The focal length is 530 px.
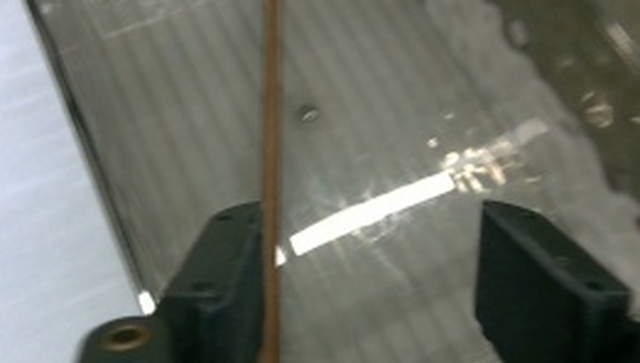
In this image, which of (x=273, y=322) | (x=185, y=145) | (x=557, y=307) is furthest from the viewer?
(x=185, y=145)

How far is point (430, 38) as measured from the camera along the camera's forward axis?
24.4cm

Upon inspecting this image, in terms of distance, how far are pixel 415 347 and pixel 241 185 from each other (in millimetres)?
91

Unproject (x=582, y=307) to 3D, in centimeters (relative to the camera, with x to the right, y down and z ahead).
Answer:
(3.5, 1.7, 6.9)

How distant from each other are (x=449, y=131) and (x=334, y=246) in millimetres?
72

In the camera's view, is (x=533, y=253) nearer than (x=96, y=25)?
Yes

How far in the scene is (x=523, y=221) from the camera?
0.093m

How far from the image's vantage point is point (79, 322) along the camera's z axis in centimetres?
19.1

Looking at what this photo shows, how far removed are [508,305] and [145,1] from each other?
215 millimetres

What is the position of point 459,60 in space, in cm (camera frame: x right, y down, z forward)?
(6.3, -5.4, 23.9)

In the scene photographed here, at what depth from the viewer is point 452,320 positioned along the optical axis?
198 mm

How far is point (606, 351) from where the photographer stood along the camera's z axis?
0.230ft

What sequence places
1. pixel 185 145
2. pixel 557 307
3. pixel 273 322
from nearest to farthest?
pixel 557 307
pixel 273 322
pixel 185 145

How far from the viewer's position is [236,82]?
23.0 centimetres

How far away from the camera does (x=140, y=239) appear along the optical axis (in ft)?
0.662

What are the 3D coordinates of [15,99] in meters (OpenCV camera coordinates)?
(-0.126, -0.034, 0.223)

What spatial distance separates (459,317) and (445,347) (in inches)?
0.50

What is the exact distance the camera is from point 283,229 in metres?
0.206

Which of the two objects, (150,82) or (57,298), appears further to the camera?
(150,82)

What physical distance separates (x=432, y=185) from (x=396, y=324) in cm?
5.9

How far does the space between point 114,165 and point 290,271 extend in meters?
0.082

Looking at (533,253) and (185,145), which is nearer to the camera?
(533,253)

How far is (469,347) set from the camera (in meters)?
0.195
